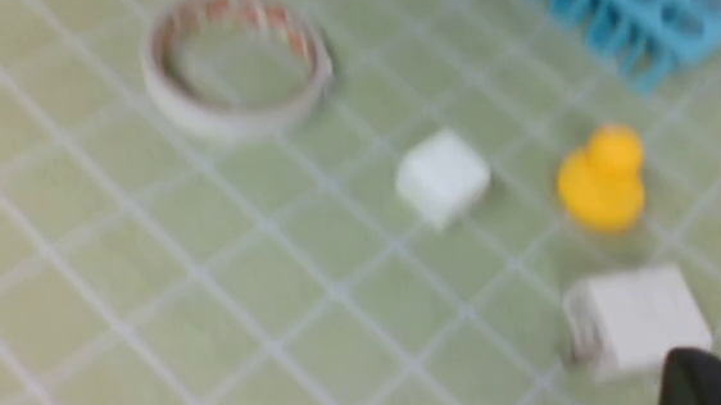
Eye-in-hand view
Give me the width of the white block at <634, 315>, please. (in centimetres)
6.2 centimetres
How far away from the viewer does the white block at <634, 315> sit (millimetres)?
363 millimetres
